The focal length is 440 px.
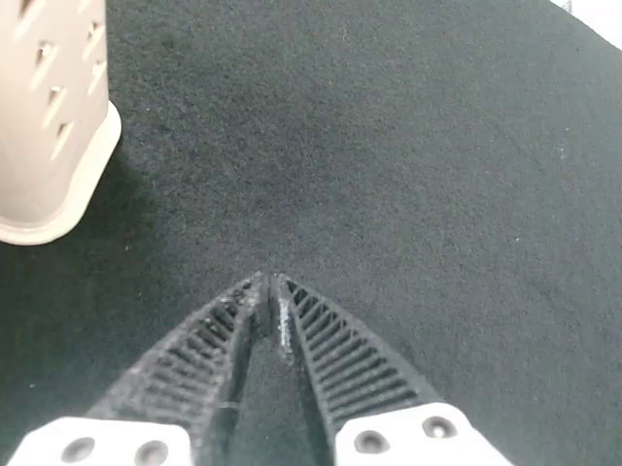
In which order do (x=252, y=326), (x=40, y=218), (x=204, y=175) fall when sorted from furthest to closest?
(x=204, y=175) > (x=40, y=218) > (x=252, y=326)

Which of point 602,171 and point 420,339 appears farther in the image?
point 602,171

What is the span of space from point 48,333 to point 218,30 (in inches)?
7.54

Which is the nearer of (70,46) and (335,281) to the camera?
(70,46)

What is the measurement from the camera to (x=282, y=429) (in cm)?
19.2

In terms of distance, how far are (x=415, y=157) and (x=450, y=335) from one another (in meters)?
0.11

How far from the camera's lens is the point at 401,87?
29.9cm

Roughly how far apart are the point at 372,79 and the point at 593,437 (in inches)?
9.91

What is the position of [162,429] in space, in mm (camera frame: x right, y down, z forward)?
(-29, 34, 77)

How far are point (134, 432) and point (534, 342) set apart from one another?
236 millimetres

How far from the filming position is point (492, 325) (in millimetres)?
249

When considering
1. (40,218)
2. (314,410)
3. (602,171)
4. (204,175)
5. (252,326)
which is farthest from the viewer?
(602,171)

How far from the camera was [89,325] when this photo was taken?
183mm

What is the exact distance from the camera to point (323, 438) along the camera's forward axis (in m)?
0.09

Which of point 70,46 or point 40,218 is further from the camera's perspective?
point 40,218

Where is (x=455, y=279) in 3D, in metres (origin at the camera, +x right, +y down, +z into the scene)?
(0.074, 0.026, 0.253)

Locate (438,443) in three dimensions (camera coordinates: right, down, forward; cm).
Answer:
(2.0, 3.7, 7.7)

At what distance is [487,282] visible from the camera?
0.851 ft

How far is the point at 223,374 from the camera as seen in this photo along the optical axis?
97 millimetres

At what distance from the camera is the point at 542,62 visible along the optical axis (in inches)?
14.42

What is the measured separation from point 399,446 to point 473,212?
22.2 centimetres

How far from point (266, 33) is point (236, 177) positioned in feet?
0.35

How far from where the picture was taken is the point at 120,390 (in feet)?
0.29
